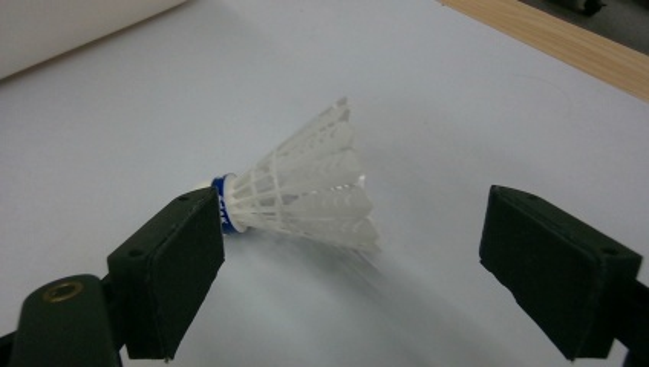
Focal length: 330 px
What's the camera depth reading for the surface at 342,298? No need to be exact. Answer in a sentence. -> The depth is 14 cm.
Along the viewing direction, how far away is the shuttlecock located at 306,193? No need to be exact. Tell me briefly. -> Approximately 12 cm.
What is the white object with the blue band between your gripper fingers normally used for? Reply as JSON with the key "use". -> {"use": "playing badminton"}
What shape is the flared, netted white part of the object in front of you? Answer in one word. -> Cone
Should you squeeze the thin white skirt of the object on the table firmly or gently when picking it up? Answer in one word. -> Gently
